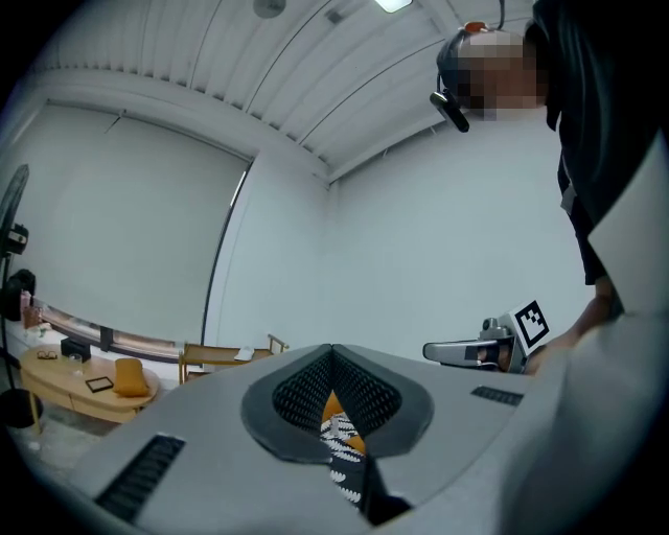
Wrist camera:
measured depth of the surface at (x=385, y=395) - 0.06 m
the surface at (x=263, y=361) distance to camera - 0.08 m
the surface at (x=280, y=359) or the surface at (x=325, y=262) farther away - the surface at (x=325, y=262)
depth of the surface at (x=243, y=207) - 1.23 m
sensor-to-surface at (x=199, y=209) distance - 1.09 m
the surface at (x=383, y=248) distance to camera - 1.29 m
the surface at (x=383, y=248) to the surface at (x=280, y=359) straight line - 1.31 m
